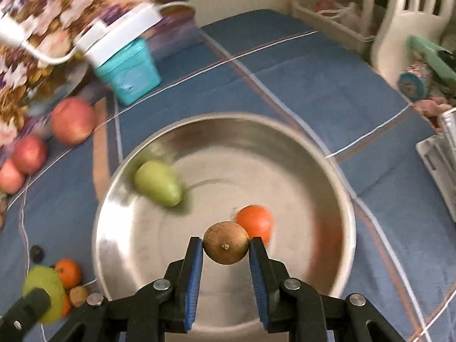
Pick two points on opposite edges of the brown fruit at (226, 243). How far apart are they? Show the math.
True size ≈ 2.4 cm
Edges: (218, 222), (234, 263)
Size in pixels = √((234 − 218)² + (263 − 222)²) = 44 px
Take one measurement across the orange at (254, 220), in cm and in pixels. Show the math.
True size ≈ 3.1 cm
Edges: (238, 211), (273, 231)
Size in pixels = √((273 − 238)² + (231 − 211)²) = 40 px
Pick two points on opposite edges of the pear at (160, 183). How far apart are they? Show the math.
True size ≈ 3.7 cm
Edges: (150, 200), (171, 166)
Size in pixels = √((171 − 150)² + (200 − 166)²) = 40 px
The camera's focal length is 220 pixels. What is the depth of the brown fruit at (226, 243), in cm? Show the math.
Distance = focal length × true size ÷ size in pixels = 220 × 2.4 ÷ 44 = 12.0 cm
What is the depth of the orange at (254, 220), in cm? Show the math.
Distance = focal length × true size ÷ size in pixels = 220 × 3.1 ÷ 40 = 17.1 cm
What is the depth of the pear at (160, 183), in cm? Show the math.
Distance = focal length × true size ÷ size in pixels = 220 × 3.7 ÷ 40 = 20.4 cm
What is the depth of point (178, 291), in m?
0.075
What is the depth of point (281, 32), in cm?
30.7
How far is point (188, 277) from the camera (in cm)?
8.3
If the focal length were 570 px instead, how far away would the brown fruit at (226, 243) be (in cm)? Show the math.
Distance = focal length × true size ÷ size in pixels = 570 × 2.4 ÷ 44 = 31.1 cm
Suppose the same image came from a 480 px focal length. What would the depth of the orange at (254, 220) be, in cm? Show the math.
Distance = focal length × true size ÷ size in pixels = 480 × 3.1 ÷ 40 = 37.2 cm
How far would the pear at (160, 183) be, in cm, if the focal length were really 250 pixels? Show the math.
Distance = focal length × true size ÷ size in pixels = 250 × 3.7 ÷ 40 = 23.1 cm
